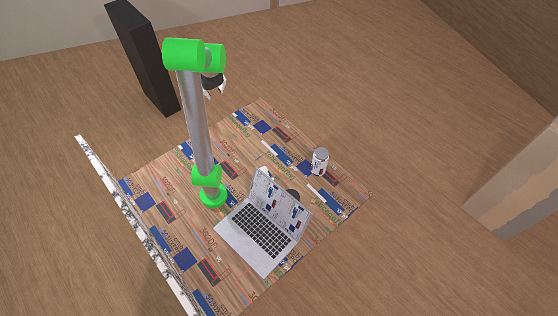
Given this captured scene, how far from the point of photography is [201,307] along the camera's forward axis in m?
1.218

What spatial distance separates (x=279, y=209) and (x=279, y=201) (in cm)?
4.3

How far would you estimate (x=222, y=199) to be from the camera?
144.8cm

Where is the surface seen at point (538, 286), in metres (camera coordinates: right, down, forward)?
(1.567, 0.773, 1.910)

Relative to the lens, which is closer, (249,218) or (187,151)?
(249,218)

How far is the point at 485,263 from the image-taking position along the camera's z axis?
198.5 centimetres

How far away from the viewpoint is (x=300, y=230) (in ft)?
4.331

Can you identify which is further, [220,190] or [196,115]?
[220,190]

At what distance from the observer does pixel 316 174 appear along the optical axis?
60.87 inches

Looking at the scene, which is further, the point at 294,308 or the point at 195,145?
the point at 294,308

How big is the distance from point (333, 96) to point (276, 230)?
68.08 inches

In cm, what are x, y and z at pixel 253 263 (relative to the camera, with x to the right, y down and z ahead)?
(-10.8, 43.5, 131.0)

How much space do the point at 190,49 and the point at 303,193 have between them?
85.1 centimetres

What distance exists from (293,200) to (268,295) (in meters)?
0.871

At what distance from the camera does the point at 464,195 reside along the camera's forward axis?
2.256m

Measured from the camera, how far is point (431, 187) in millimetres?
2286

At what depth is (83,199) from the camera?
2.204 m

